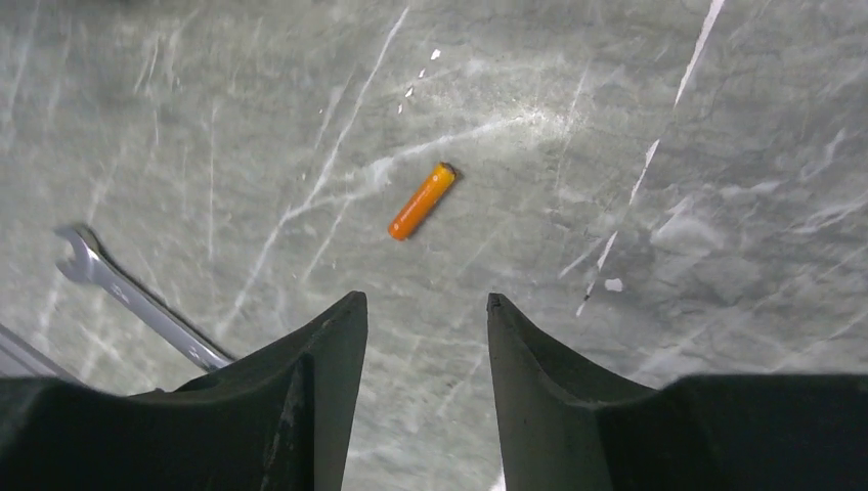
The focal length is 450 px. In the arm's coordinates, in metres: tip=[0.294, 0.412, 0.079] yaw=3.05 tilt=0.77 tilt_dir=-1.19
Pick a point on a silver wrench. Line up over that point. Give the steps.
Silver wrench: pixel (91, 268)
Where the gripper would land: (488, 257)
Error right in the picture ≈ -0.302 m
Error up in the picture ≈ -0.033 m
Picture right, in the arm's axes = (cos(yaw), sin(yaw)) = (cos(3.05), sin(3.05)) = (-0.996, 0.091)
Picture up, in the arm's axes = (-sin(yaw), cos(yaw)) = (-0.091, -0.996)
Move = error right × picture right + error up × picture up = -0.302 × (-0.996, 0.091) + (-0.033) × (-0.091, -0.996) = (0.304, 0.005) m
Goal = tip + move = (0.294, 0.412) + (0.304, 0.005) = (0.598, 0.417) m
Length of the move = √(0.304² + 0.005²) = 0.304 m
Lined up before the move (within 0.02 m)? 0.304 ≥ 0.02, so no
